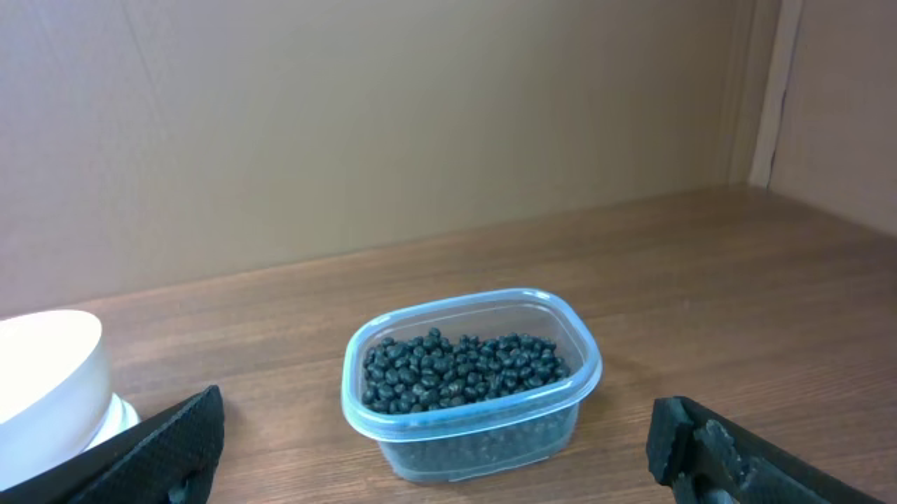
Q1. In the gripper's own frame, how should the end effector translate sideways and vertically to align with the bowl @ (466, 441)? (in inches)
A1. Right by 0.5 inches, down by 5.4 inches.

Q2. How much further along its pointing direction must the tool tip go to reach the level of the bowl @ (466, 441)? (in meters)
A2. 0.120 meters.

